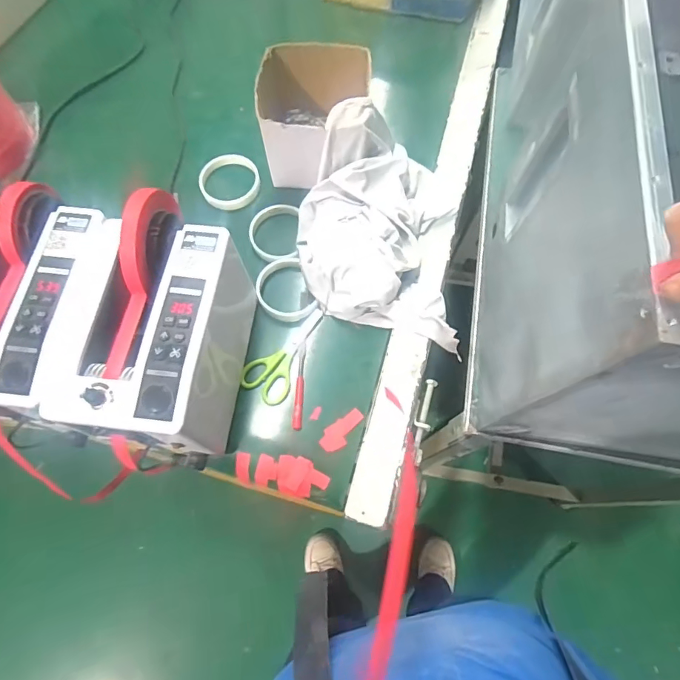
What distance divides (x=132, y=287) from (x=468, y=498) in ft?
3.289

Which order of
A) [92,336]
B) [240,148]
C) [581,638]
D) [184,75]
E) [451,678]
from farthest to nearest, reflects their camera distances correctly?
[581,638] > [184,75] > [240,148] > [92,336] > [451,678]

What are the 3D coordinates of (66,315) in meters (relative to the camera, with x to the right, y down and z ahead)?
(-0.258, -0.023, 0.427)

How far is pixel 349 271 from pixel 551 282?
0.228 metres

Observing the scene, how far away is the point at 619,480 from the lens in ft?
3.837

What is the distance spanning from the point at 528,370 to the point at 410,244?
0.242 metres

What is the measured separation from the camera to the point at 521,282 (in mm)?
453

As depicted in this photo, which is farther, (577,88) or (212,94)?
(212,94)

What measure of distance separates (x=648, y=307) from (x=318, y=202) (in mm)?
418

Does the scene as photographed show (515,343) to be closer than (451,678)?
No

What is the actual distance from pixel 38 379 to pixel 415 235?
450mm

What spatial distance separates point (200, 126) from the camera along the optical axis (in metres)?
0.695

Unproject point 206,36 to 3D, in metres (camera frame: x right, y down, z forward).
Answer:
(-0.228, -0.517, 0.772)

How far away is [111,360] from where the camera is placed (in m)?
0.428

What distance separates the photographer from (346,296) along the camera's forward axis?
0.552m

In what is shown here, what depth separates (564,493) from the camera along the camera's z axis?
1.068m

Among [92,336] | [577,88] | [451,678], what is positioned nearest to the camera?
[451,678]

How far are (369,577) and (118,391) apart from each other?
0.972 metres

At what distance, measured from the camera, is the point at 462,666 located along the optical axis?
34.6 centimetres

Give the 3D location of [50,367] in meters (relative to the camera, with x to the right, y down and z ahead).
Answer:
(-0.260, 0.025, 0.407)

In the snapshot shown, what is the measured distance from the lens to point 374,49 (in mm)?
828

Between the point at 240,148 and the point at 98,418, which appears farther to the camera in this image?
the point at 240,148

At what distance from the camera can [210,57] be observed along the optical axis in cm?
75.5
